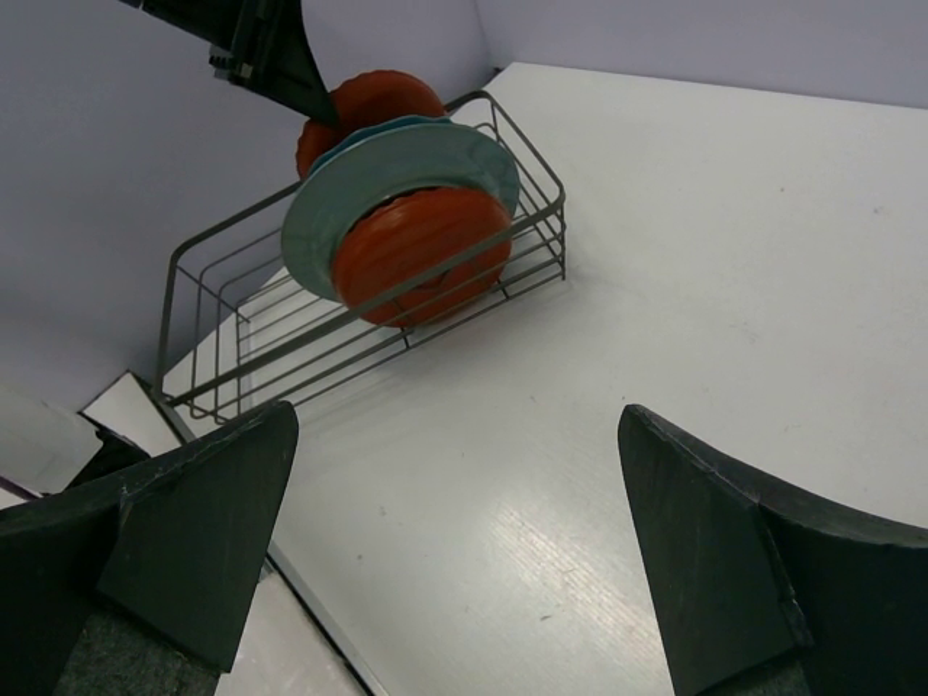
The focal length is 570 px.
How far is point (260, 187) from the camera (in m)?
0.747
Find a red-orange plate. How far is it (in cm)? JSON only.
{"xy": [374, 97], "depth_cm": 51.6}
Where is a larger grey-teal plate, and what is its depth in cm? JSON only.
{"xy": [427, 155], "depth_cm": 43.6}
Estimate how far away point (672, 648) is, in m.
0.109
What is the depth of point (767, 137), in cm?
58.9
